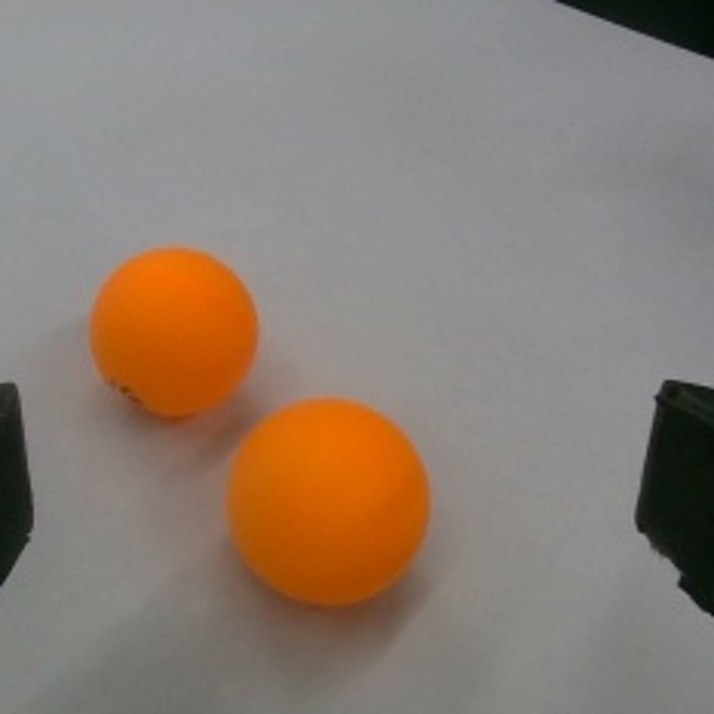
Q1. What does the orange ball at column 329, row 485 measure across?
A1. 4 centimetres.

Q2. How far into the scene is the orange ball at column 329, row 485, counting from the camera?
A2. 12 centimetres.

